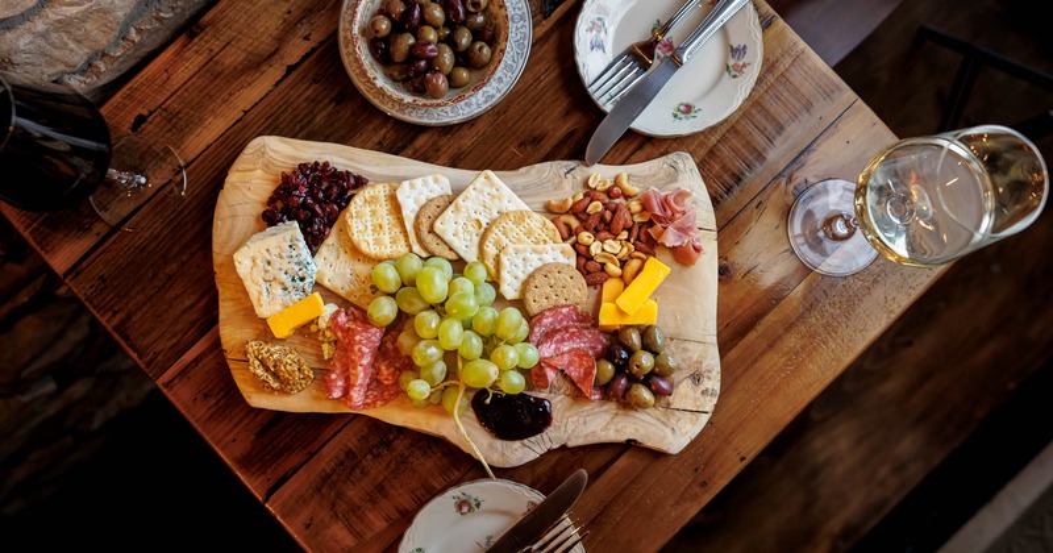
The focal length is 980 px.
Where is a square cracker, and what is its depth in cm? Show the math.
Position in the image: (345, 267)
Endpoints: (329, 232), (365, 308)
Size in the image = √((365 - 329)² + (308 - 232)²) = 84 px
True size ≈ 6.4 cm
Distance from the camera = focal length × true size / size in the image = 980 × 6.4 / 84 = 74.7 cm
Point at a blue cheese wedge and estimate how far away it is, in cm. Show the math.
Position in the image: (275, 269)
Endpoints: (266, 317), (283, 223)
Size in the image = √((283 - 266)² + (317 - 223)²) = 96 px
True size ≈ 7.2 cm
Distance from the camera = focal length × true size / size in the image = 980 × 7.2 / 96 = 73.5 cm
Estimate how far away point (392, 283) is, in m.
0.73
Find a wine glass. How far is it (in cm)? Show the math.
Position in the image: (922, 202)
Endpoints: (790, 241), (1045, 165)
Size in the image = √((1045 - 790)² + (241 - 165)²) = 266 px
True size ≈ 19.3 cm
Distance from the camera = focal length × true size / size in the image = 980 × 19.3 / 266 = 71.1 cm
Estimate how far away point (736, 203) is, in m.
0.80
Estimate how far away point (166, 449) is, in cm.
100.1
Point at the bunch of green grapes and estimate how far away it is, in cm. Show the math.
Position in the image: (452, 329)
Endpoints: (379, 263), (517, 393)
Size in the image = √((517 - 379)² + (393 - 263)²) = 190 px
True size ≈ 14.0 cm
Distance from the camera = focal length × true size / size in the image = 980 × 14.0 / 190 = 72.2 cm
